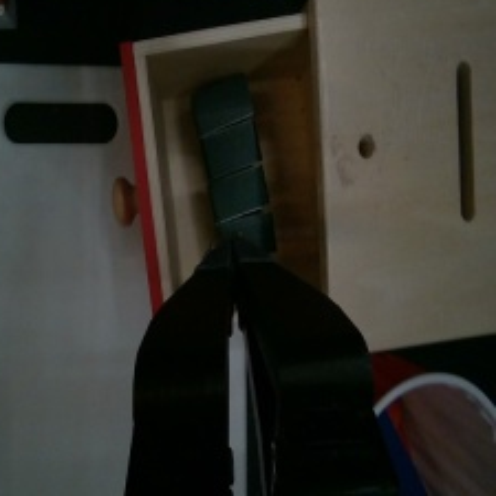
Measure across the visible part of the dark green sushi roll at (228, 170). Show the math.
Actual span ≈ 3.6 cm
Opposite edges: (207, 174), (261, 164)
Apparent span = √((261 - 207)² + (174 - 164)²) = 55 px
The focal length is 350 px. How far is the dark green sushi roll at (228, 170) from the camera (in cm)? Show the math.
Depth = focal length × actual span / apparent span = 350 × 3.6 / 55 = 22.9 cm
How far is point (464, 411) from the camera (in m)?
0.21
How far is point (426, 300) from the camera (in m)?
0.18
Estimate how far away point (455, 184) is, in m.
0.18
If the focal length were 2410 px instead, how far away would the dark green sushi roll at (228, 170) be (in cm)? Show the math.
Depth = focal length × actual span / apparent span = 2410 × 3.6 / 55 = 157.7 cm
